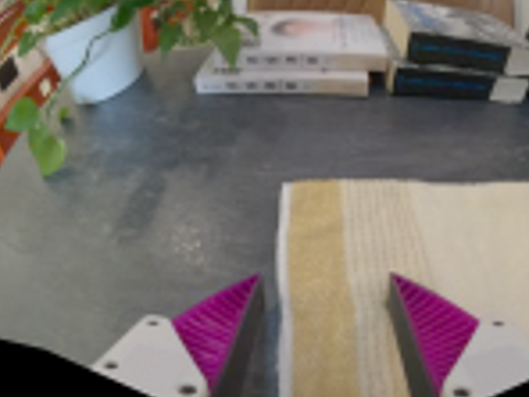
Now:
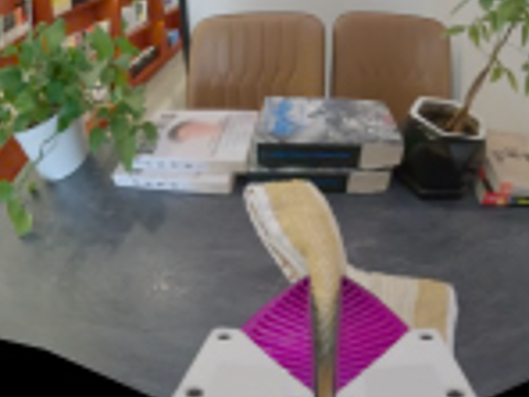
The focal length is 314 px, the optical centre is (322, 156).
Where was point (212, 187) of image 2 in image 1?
[345, 87]
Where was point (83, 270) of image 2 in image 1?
[162, 205]
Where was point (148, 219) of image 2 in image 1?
[260, 127]
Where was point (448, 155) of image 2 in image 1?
out of view
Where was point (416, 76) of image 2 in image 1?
hidden
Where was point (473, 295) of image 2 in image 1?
out of view
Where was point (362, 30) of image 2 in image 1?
out of view
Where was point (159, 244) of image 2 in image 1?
[288, 156]
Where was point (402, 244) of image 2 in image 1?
out of view
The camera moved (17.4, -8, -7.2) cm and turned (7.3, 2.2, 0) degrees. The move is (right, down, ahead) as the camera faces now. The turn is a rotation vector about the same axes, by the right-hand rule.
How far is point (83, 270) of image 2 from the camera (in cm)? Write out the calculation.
In image 1: (162, 205)
Lens distortion: too large to triangulate
Depth ≈ 30.7 cm
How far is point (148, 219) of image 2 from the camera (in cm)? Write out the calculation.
In image 1: (260, 127)
Lens distortion: too large to triangulate
Depth ≈ 39.4 cm
